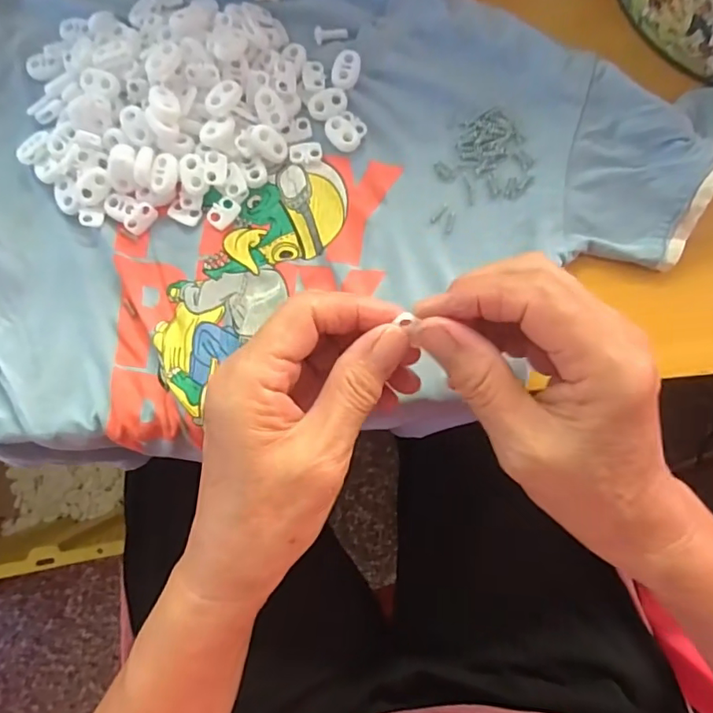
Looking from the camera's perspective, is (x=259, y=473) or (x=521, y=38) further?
(x=521, y=38)

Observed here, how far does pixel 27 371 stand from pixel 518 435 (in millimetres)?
255

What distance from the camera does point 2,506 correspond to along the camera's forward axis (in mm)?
788

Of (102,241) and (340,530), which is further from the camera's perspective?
(340,530)

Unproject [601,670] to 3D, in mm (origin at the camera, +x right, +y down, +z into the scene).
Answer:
(166, 212, 364)

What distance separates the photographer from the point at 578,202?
0.952ft

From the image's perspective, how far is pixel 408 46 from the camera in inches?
12.05

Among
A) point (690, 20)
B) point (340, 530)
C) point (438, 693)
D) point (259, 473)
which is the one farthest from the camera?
point (340, 530)

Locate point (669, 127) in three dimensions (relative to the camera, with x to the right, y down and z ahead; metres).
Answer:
(0.165, -0.121, 0.284)

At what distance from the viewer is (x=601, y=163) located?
29.3 centimetres

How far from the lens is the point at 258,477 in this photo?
0.200 meters

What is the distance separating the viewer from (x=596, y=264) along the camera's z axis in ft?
0.947

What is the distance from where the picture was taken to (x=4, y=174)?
308 millimetres

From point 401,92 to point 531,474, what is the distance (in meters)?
0.222

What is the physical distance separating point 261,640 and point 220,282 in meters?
0.279

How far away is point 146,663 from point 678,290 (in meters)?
0.314

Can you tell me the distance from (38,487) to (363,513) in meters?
0.480

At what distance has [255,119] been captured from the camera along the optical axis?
30.3 centimetres

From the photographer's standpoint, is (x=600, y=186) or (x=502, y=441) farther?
(x=600, y=186)

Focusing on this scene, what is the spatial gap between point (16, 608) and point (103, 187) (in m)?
0.773

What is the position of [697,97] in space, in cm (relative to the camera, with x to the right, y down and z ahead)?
(18.8, -14.3, 29.7)

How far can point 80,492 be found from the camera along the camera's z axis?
79.3 centimetres

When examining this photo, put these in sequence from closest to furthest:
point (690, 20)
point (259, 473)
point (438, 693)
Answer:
point (259, 473)
point (690, 20)
point (438, 693)
